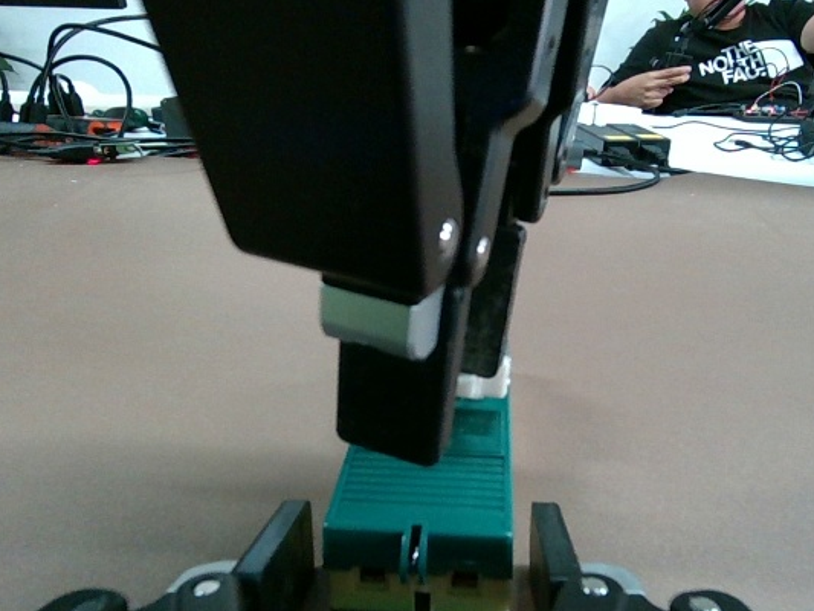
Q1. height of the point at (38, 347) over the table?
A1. 0.0 cm

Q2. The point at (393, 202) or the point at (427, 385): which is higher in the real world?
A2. The point at (393, 202)

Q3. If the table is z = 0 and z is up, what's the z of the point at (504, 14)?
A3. 13.0 cm

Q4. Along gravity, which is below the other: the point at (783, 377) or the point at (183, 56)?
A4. The point at (783, 377)

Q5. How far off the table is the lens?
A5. 12.7 cm

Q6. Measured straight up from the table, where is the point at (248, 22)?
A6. 12.8 cm

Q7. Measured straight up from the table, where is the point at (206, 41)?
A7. 12.5 cm

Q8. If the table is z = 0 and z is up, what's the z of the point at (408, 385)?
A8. 6.6 cm

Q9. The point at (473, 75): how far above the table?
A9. 12.1 cm

